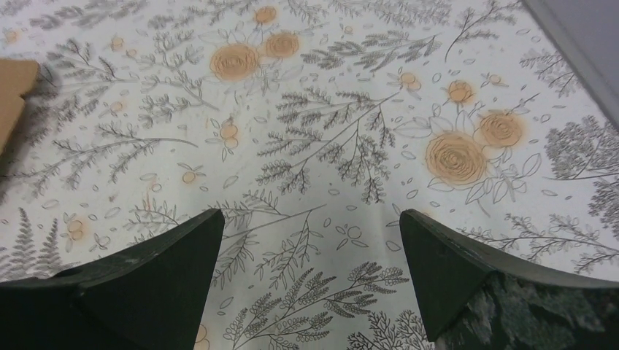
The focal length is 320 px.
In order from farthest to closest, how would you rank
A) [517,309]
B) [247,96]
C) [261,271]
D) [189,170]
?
[247,96] > [189,170] > [261,271] > [517,309]

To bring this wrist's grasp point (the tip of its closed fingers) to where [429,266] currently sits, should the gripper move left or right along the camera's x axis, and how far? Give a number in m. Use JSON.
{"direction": "right", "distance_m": 0.043}

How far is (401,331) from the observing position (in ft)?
0.56

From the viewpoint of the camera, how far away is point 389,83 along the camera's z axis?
237mm

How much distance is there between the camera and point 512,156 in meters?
0.21

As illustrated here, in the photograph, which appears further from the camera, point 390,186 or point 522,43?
point 522,43

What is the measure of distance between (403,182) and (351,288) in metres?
0.07

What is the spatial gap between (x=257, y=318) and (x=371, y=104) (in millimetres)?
161

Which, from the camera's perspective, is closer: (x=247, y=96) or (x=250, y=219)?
(x=250, y=219)

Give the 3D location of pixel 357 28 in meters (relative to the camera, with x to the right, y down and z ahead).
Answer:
(0.037, -0.124, 0.260)

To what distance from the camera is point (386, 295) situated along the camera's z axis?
179mm

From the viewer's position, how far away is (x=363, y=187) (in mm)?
205

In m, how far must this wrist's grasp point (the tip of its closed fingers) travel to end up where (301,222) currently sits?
0.05

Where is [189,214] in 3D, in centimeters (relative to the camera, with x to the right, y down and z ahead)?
(-8.0, 2.3, 20.3)

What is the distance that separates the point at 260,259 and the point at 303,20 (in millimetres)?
201

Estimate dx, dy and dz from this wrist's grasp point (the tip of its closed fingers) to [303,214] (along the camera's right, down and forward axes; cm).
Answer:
(-0.5, 0.5, 5.0)

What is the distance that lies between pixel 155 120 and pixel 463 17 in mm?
260

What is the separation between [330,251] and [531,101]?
0.592ft

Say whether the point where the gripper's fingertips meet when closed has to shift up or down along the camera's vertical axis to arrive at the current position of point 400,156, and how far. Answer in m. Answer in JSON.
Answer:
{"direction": "up", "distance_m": 0.033}

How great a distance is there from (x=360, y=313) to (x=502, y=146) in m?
0.14

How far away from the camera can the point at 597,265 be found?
179mm

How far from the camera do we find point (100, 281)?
2.65 inches

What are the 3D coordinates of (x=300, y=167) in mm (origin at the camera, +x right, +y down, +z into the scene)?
(-8, -8, 213)

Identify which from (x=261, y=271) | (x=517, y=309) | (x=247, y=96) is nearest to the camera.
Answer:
(x=517, y=309)

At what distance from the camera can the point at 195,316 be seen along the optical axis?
118 millimetres

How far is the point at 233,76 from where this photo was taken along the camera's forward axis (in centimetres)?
24.6

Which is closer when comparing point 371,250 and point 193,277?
point 193,277
